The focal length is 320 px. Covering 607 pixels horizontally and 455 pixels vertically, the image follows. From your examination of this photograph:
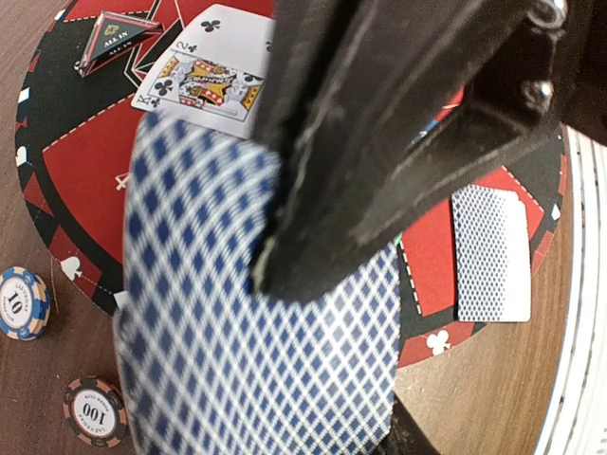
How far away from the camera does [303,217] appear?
0.043 m

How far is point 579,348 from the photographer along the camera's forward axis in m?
0.186

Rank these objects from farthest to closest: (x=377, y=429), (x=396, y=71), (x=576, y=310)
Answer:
(x=576, y=310) → (x=377, y=429) → (x=396, y=71)

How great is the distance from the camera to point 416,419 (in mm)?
158

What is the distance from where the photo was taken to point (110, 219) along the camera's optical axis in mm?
153

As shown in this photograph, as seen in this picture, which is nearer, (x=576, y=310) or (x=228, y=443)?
(x=228, y=443)

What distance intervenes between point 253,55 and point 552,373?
1.025 feet

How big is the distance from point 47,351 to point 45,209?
0.084 meters

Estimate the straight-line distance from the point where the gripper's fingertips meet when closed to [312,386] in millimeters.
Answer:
45

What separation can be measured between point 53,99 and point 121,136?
0.255 feet

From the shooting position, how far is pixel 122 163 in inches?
6.33

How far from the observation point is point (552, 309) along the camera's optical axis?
18.8 centimetres

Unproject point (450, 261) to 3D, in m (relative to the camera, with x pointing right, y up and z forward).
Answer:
(0.083, -0.014, 0.179)

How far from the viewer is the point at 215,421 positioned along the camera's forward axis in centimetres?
4.3

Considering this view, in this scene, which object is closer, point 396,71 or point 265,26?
point 396,71

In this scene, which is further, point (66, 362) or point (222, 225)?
point (66, 362)

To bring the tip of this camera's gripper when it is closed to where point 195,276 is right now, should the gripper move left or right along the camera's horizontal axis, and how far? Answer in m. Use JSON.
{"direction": "left", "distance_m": 0.018}

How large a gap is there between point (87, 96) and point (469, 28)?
9.07 inches

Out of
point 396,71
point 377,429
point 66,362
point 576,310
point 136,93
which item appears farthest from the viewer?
point 576,310

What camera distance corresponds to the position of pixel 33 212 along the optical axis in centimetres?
14.5

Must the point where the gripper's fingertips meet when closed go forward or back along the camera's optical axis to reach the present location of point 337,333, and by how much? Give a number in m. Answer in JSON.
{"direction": "back", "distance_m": 0.034}

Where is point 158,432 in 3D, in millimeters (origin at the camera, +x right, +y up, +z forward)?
(-22, -28, 37)

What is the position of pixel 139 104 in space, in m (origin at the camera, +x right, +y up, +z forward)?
(-0.108, 0.083, 0.169)

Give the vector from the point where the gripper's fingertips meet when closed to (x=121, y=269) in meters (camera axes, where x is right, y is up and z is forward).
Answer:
(-0.103, 0.036, 0.057)

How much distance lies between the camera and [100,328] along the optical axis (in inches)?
5.59

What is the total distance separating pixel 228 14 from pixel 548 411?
0.383 metres

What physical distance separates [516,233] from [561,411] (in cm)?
15.1
